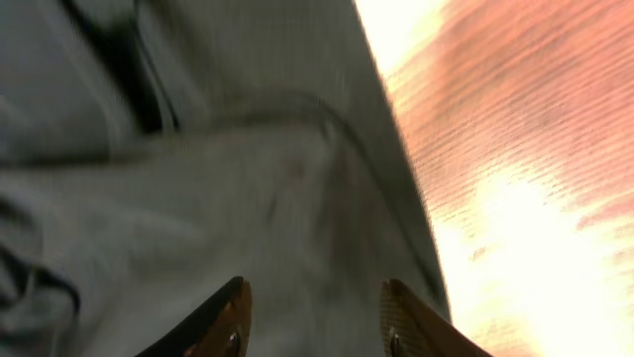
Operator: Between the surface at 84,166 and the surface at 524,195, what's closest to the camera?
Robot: the surface at 524,195
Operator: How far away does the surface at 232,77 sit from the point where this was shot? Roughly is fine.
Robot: about 146 millimetres
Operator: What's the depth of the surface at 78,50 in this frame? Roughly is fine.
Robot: about 157 millimetres
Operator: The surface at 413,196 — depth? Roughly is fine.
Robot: about 151 millimetres
